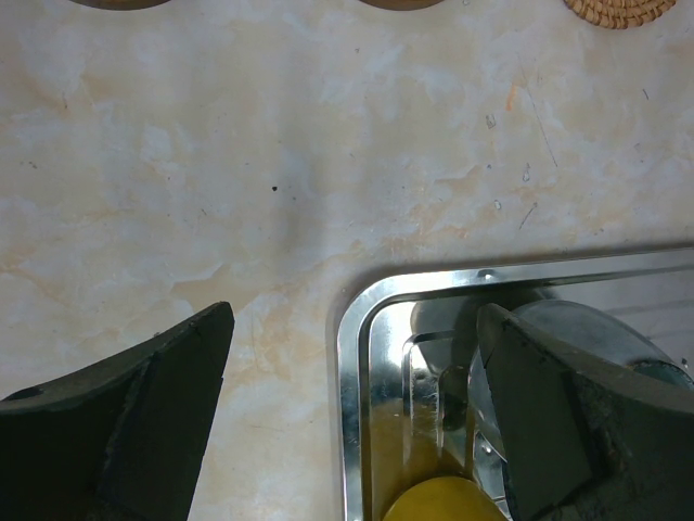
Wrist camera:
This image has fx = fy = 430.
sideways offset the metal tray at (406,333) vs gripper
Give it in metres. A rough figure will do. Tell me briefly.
Measured left/right from the fingertips, the metal tray at (406,333) sits 0.03 m right.
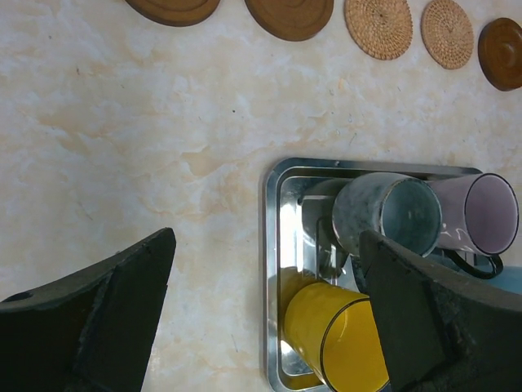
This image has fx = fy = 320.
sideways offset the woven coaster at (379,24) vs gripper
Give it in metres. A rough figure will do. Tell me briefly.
Measured left/right from the fingertips, the woven coaster at (379,24) sits 0.14 m right.
